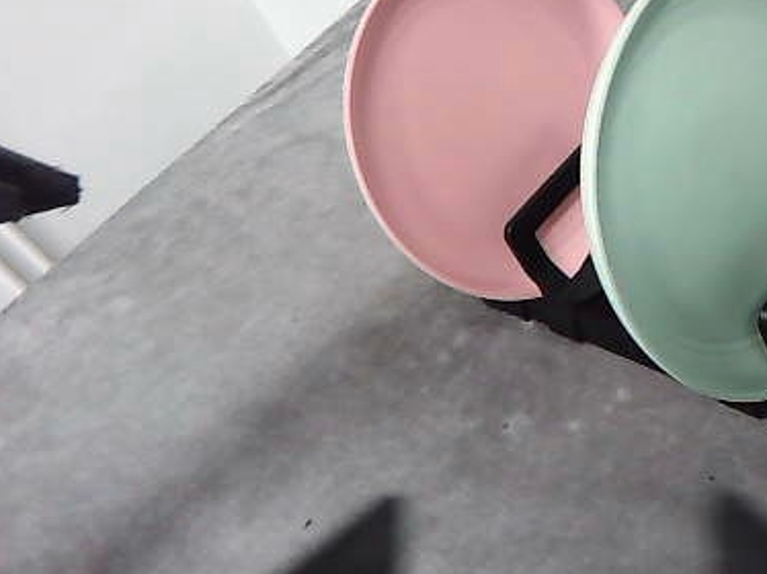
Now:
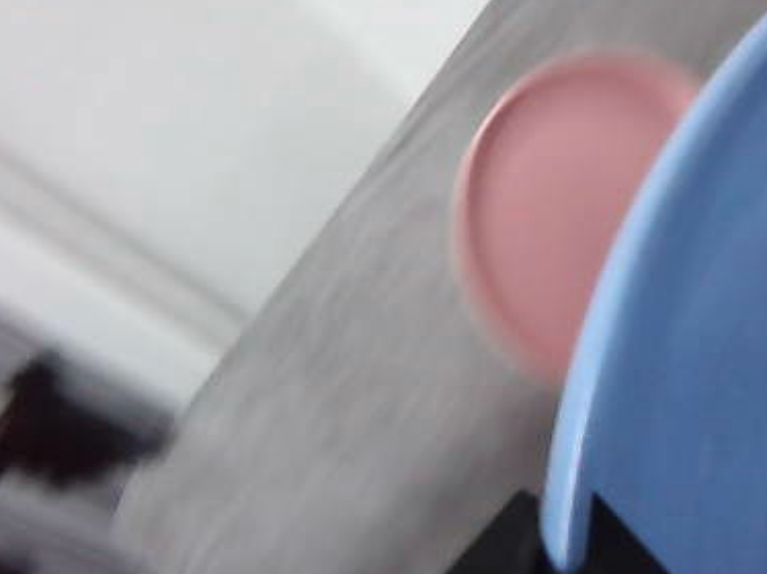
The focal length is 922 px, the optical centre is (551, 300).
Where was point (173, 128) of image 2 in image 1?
[32, 59]
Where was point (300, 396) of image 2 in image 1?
[128, 312]
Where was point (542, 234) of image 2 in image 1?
[431, 119]
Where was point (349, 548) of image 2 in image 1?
[158, 461]
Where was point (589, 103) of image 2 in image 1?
out of view
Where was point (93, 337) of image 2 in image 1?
out of view
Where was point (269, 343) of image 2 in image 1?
[102, 260]
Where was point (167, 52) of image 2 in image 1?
out of view
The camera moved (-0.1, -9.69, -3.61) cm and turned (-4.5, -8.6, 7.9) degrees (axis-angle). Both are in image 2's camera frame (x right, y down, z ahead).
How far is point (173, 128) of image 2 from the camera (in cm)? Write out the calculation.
Same point in image 1: (32, 59)
Lens distortion: small
With the camera's turn undone = (32, 59) rotated by (4.5, 8.6, -7.9) degrees = (162, 62)
Parallax in y = 62 - 128 = -66 px
Pixels from centre = 62 - 300 = -238 px
Depth = (focal length * move down - pixels from centre * move ahead) / parallax = (922 * (-9.69) - (-238) * (-3.61)) / (-66) = (-8934.18 - 859.18) / (-66) = -9793.36 / (-66) = 148.4 cm
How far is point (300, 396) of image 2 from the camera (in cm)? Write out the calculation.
Same point in image 1: (128, 312)
Lens distortion: small
With the camera's turn undone = (128, 312) rotated by (4.5, 8.6, -7.9) degrees = (286, 287)
Parallax in y = 287 - 396 = -109 px
Pixels from centre = 287 - 300 = -13 px
Depth = (focal length * move down - pixels from centre * move ahead) / parallax = (922 * (-9.69) - (-13) * (-3.61)) / (-109) = (-8934.18 - 46.93) / (-109) = -8981.11 / (-109) = 82.4 cm
